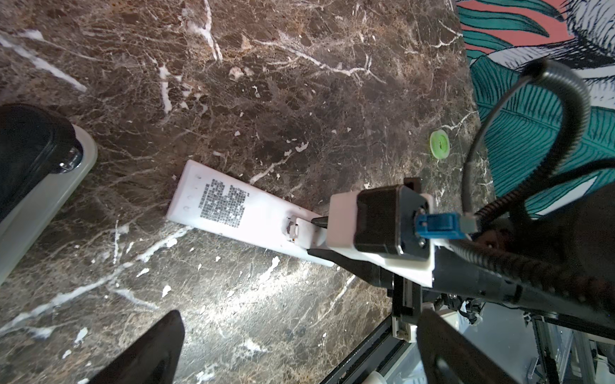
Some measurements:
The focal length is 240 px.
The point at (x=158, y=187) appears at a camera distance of 19.3 cm.
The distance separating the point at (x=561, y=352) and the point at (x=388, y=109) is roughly 98.0 cm.
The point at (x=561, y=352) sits 79.3 cm from the camera.
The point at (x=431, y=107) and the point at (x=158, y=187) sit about 48.2 cm from each other.
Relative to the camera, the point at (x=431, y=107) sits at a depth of 46.9 cm.
